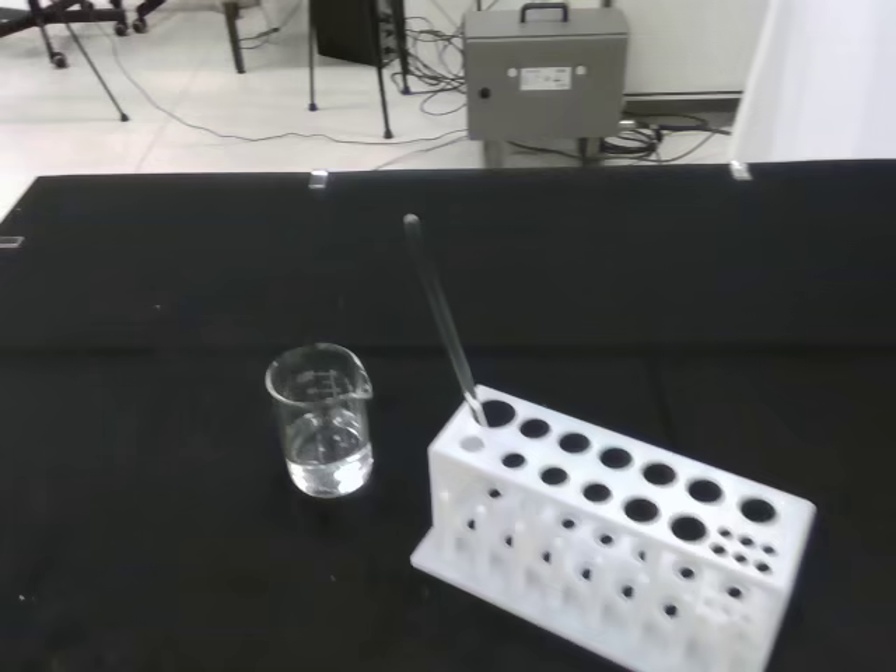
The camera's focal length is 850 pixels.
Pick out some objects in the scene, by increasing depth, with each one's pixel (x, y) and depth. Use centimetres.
1. glass stirring rod: [441, 311]; 52.4 cm
2. glass beaker: [319, 392]; 65.7 cm
3. gray metal box: [532, 73]; 237.3 cm

